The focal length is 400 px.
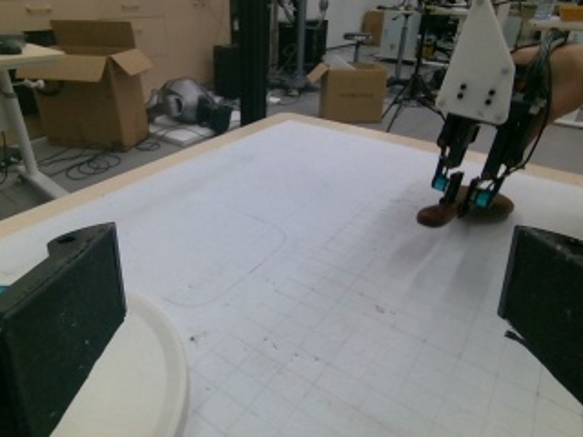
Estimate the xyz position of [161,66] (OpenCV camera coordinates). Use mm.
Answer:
(-1006, -1174, 2993)

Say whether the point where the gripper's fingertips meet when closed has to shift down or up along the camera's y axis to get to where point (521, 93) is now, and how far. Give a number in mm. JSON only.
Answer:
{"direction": "up", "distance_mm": 104}

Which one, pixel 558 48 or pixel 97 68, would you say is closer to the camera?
pixel 558 48

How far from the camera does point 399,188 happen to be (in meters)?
0.510

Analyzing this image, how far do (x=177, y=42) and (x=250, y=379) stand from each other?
10.833 feet

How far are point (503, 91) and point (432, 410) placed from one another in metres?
0.224

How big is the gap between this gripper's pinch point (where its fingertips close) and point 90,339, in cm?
6.1

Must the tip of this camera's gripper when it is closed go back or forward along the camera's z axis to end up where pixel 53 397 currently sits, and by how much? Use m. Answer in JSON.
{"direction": "back", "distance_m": 0.053}

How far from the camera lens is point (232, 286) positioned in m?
0.332

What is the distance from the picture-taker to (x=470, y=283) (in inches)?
13.80

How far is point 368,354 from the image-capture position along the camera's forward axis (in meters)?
0.278

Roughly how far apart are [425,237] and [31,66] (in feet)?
4.801

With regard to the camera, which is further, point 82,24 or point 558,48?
point 82,24

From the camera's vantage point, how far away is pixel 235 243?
0.387 meters

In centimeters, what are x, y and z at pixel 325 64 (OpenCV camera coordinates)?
(24.0, -110.7, 285.3)

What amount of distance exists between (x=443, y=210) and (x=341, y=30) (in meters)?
4.800

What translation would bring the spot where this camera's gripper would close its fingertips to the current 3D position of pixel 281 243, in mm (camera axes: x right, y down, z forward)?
(-14, 17, 276)

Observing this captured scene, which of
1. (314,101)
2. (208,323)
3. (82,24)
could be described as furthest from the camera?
(314,101)

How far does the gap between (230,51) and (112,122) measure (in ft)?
4.419

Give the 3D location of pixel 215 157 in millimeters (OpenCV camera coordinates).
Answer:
(-111, -89, 575)

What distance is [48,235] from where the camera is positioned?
382 mm

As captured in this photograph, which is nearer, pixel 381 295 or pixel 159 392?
pixel 159 392

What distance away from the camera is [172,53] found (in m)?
3.050

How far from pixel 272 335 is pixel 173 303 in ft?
0.280

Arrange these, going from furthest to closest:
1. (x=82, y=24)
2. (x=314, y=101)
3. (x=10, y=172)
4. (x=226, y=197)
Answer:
(x=314, y=101) > (x=82, y=24) > (x=10, y=172) > (x=226, y=197)

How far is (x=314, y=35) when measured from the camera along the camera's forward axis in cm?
405.5

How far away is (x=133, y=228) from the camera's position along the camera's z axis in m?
0.402
